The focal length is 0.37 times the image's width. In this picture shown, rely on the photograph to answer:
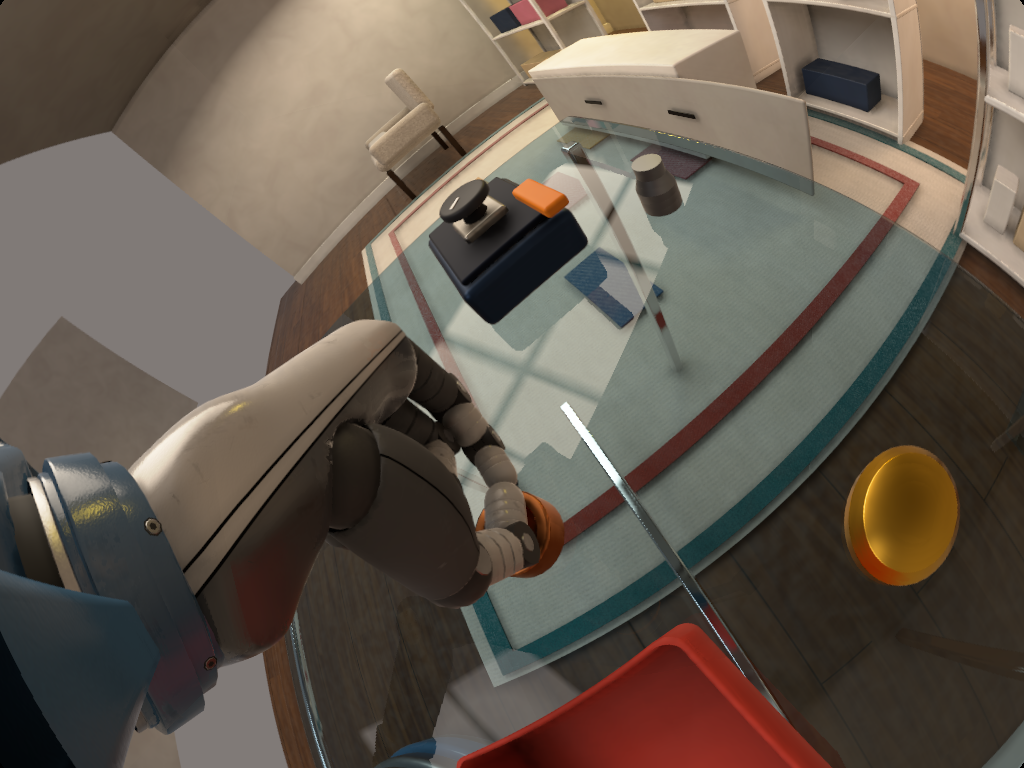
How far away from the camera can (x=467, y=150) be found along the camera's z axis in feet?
9.316

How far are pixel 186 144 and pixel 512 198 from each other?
4.296 meters

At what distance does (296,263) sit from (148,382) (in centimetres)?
407.5

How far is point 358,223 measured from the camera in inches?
140.13

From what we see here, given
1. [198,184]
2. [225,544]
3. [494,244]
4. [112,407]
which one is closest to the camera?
[225,544]

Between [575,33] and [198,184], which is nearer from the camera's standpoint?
[575,33]

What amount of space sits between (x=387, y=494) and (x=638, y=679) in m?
0.160

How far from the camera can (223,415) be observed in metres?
0.070

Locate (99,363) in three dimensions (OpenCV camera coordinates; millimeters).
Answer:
(-6581, -327, 3557)

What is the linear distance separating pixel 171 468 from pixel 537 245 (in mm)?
284

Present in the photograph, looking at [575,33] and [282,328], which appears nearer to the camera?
[575,33]

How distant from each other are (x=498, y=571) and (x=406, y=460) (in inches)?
2.92

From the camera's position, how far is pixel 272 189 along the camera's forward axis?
118.46 inches

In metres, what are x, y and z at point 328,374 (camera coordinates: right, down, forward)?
(-0.054, -0.003, 0.104)

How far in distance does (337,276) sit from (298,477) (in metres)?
3.437

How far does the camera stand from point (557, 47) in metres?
2.729

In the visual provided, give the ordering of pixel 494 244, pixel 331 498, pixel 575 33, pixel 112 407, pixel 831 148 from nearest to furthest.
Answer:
pixel 331 498, pixel 494 244, pixel 831 148, pixel 575 33, pixel 112 407

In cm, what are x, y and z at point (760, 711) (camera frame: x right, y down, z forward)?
(9.5, 12.5, 8.6)

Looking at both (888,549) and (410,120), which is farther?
(410,120)

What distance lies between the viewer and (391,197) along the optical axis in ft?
10.959

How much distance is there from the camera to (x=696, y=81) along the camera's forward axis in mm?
877

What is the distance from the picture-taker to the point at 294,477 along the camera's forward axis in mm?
76

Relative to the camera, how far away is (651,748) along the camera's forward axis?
0.120 m
